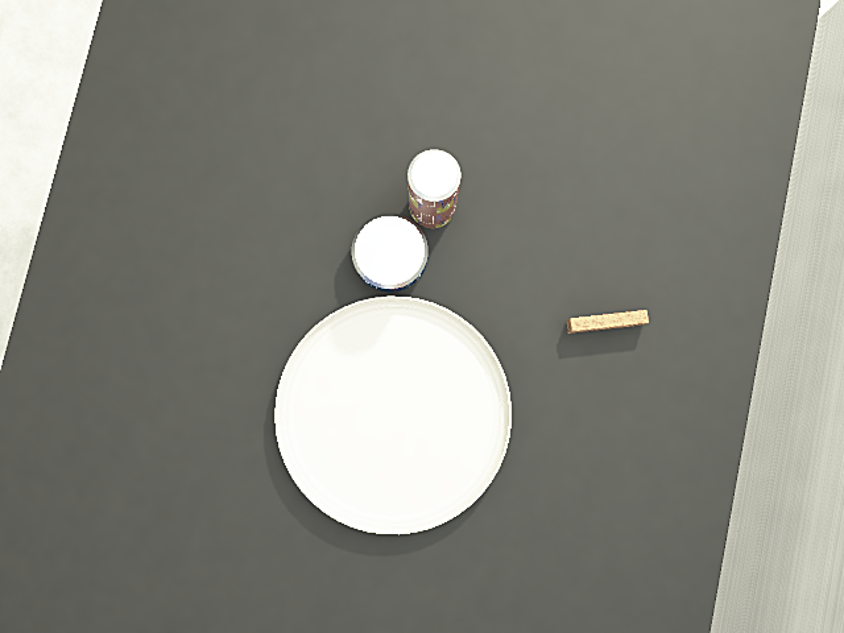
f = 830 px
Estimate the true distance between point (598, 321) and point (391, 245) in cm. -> Approximately 24.3 cm.
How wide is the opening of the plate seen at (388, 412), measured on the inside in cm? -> Approximately 25.5 cm.
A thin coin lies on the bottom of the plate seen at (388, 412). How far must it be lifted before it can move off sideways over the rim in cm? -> Approximately 1.5 cm.
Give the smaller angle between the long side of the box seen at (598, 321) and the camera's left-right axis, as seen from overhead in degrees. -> Approximately 6°.
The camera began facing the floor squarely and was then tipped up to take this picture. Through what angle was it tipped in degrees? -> Approximately 6°.
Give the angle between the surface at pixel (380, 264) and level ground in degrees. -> Approximately 0°.
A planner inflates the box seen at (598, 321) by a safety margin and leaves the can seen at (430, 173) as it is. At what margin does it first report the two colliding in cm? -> Approximately 17.5 cm.
